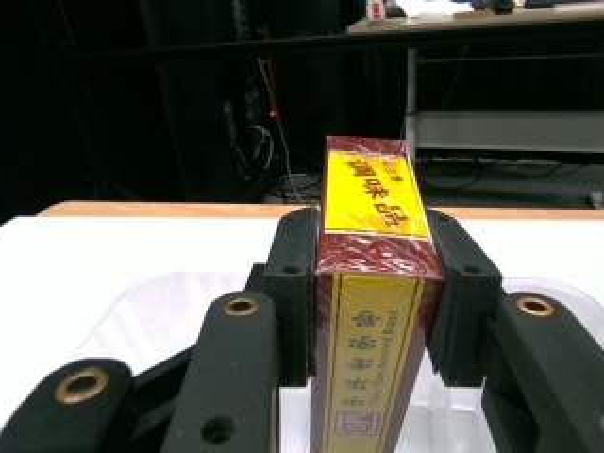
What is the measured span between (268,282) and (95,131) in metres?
1.460

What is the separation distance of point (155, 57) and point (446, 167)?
4.719 ft

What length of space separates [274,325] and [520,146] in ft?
5.794

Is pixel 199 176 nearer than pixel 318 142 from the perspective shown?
Yes

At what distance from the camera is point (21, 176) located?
128.7 centimetres

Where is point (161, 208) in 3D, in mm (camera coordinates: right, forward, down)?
(-180, 541, -23)

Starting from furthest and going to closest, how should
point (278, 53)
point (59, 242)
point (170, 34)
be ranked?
1. point (170, 34)
2. point (278, 53)
3. point (59, 242)

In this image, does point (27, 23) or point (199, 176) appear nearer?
point (27, 23)

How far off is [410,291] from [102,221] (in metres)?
0.503

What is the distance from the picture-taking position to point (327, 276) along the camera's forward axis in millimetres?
77

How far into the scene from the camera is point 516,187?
1.791 meters

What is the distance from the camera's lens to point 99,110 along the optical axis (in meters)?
1.347

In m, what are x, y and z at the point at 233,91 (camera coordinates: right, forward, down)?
(-0.295, 1.797, -0.585)

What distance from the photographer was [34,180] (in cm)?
131.5

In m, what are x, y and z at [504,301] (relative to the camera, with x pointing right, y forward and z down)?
(0.035, 0.069, 0.013)

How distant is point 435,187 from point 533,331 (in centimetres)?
192.9

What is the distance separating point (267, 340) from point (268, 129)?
2.024 metres

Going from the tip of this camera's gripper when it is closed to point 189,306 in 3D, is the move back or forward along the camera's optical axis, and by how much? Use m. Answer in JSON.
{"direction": "forward", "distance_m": 0.131}

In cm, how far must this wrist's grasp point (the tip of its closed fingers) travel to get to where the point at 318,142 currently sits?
180.8

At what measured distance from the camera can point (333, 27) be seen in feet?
4.824

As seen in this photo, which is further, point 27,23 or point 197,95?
point 197,95

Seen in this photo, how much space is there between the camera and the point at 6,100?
47.70 inches

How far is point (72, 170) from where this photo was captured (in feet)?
4.567

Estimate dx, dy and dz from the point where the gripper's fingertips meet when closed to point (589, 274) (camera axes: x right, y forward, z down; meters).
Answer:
(0.214, 0.201, 0.032)

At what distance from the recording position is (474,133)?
159.8 centimetres

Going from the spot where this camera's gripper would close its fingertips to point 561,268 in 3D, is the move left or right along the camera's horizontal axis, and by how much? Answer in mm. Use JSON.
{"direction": "right", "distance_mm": 197}

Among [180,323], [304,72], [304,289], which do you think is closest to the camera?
[304,289]
